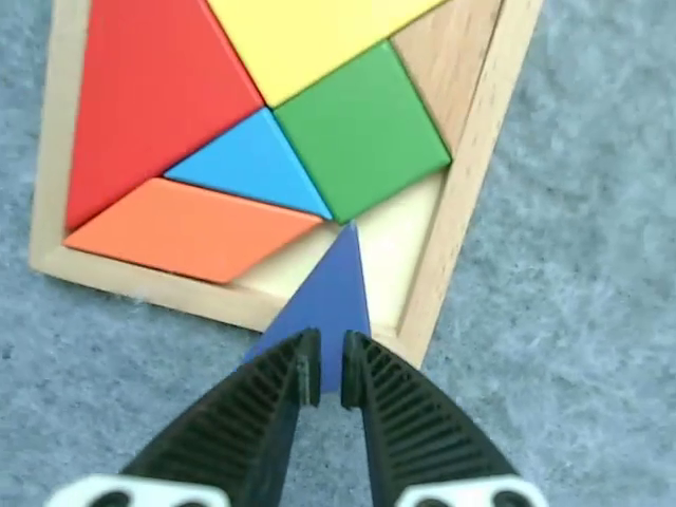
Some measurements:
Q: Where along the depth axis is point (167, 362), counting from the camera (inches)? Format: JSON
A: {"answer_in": 6.1}
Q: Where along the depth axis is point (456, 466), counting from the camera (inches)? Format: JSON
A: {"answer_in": 3.2}
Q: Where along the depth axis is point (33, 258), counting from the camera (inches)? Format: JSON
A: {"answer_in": 5.5}
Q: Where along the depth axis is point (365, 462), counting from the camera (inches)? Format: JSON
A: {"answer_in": 6.3}
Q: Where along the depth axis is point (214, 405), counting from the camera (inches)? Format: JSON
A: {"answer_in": 3.7}
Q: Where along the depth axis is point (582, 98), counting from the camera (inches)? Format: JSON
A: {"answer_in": 5.2}
